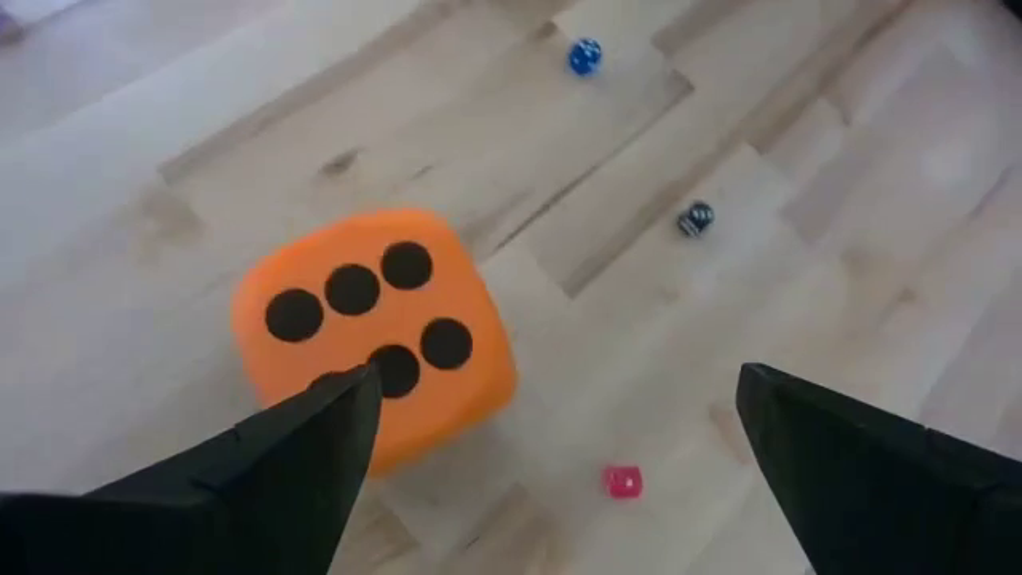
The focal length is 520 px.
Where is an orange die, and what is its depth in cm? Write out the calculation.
Position in the image: (368, 294)
Opposite edges: (261, 397), (482, 286)
Apparent size = √((482 - 261)² + (397 - 286)²) = 247 px
Physical size ≈ 7.5 cm
Depth = focal length × physical size / apparent size = 520 × 7.5 / 247 = 15.8 cm
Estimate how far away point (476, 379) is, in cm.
16.5
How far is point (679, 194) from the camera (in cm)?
29.4
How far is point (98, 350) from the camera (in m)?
0.215
